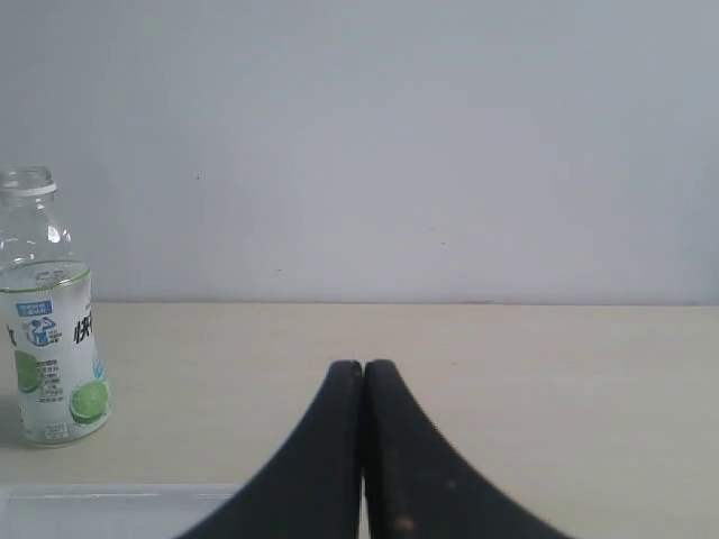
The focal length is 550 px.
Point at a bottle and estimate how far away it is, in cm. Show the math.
Pixel: (51, 337)
Edges: (25, 168), (70, 442)
Apparent span = sqrt((70 - 25)^2 + (442 - 168)^2) = 278 px
True span ≈ 21.0 cm
Depth = focal length * true span / apparent span = 550 * 21.0 / 278 = 41.5 cm
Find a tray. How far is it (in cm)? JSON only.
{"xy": [112, 511], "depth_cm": 37.5}
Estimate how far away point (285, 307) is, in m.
0.656
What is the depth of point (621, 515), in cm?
36.5
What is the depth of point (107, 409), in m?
0.455
